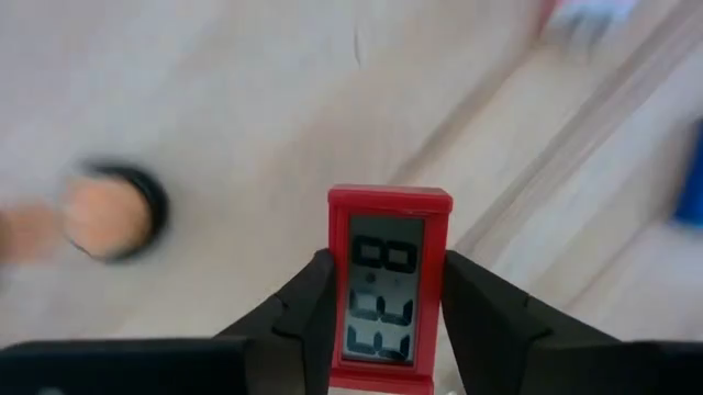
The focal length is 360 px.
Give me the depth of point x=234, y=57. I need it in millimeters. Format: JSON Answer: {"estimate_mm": 166}
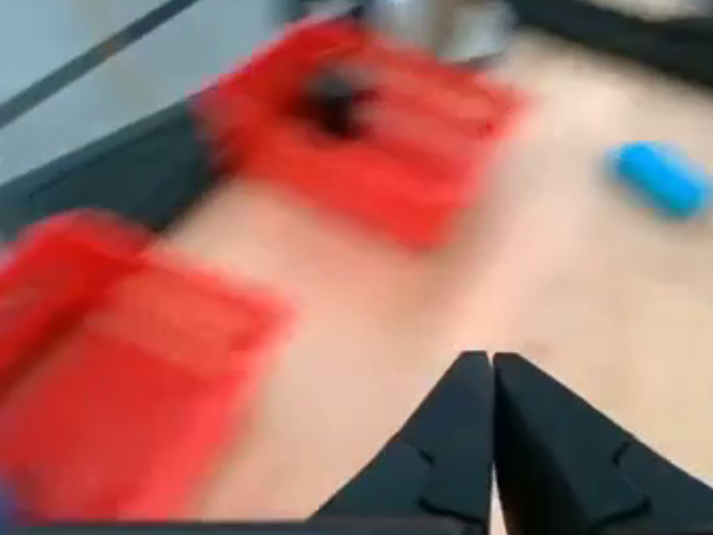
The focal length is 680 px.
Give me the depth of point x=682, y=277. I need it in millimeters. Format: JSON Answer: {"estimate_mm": 377}
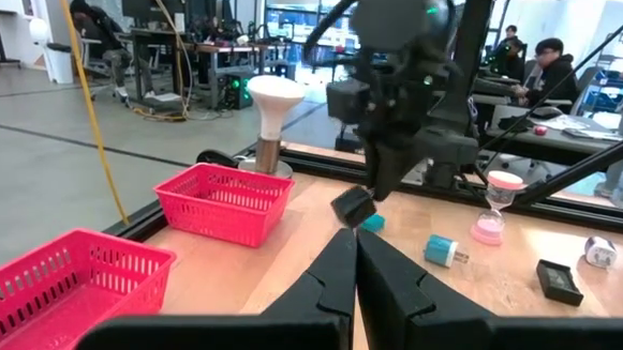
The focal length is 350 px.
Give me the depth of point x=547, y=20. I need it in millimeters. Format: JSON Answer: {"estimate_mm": 3574}
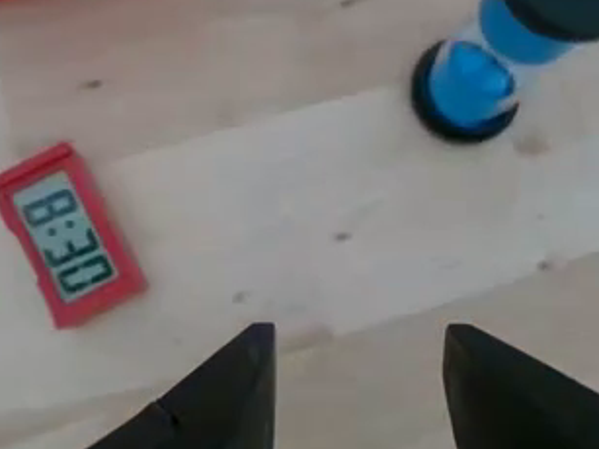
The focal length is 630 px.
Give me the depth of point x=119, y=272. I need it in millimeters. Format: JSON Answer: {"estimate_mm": 240}
